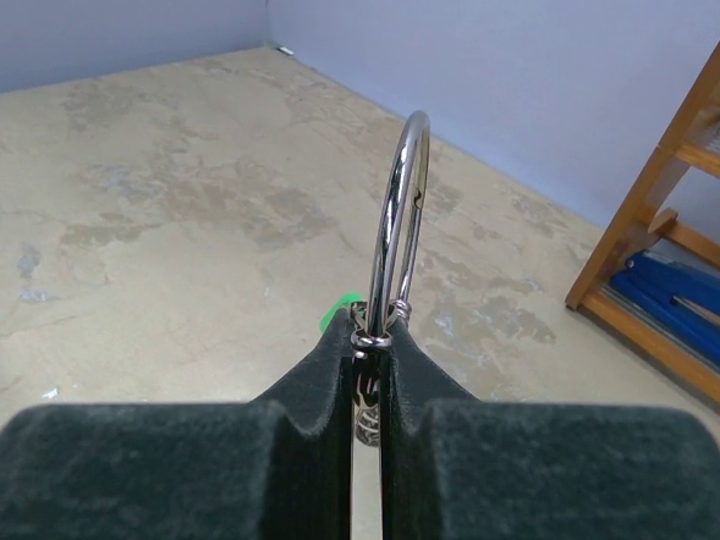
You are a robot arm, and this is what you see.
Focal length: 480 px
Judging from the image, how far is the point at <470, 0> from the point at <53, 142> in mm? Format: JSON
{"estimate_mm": 470}
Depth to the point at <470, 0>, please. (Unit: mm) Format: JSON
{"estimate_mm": 535}
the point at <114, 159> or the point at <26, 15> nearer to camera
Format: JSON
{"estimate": "point at <114, 159>"}
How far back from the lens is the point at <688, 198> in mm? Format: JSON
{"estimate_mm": 460}
